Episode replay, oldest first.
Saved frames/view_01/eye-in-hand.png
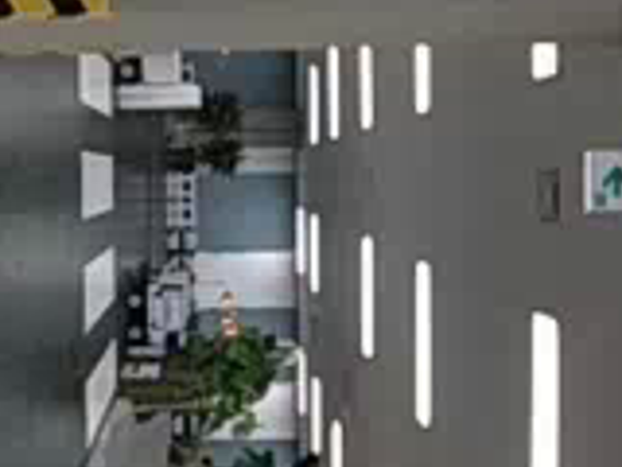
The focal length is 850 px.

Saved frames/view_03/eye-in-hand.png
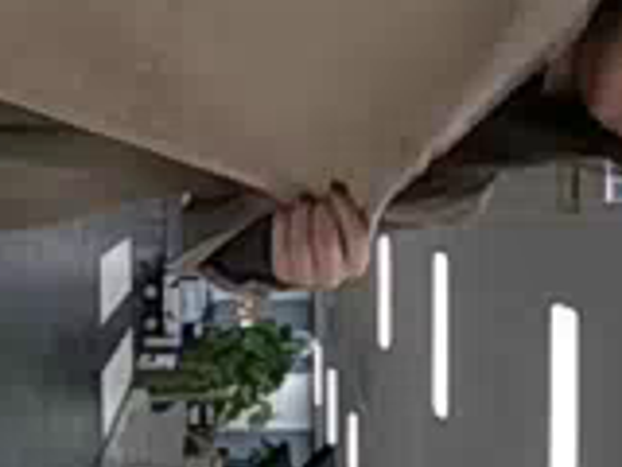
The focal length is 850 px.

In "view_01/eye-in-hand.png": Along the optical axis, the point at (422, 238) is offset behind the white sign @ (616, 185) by 12 ft.
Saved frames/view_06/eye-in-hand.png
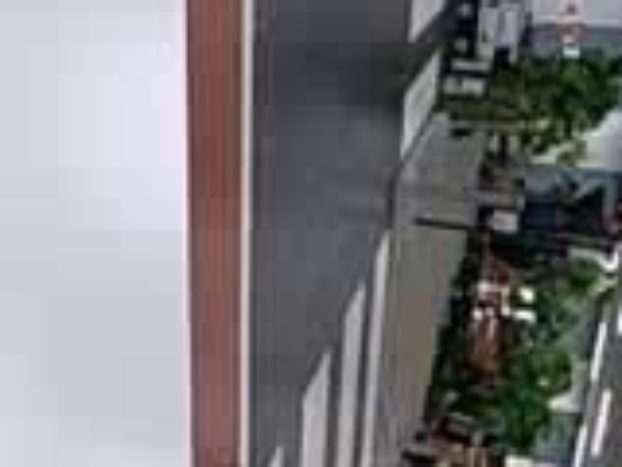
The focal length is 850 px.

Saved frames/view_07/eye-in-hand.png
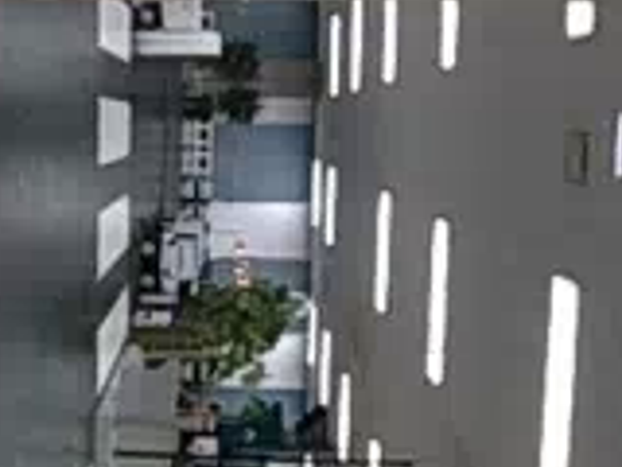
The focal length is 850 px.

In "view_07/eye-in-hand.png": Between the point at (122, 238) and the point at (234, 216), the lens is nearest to the point at (122, 238).
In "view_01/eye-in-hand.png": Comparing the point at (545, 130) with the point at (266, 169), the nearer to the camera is the point at (545, 130).
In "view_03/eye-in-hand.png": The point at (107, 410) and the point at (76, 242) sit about 6 ft from each other.
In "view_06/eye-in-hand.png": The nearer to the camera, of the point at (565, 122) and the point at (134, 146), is the point at (134, 146).
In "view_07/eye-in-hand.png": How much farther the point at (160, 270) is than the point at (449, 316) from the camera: 11 ft.
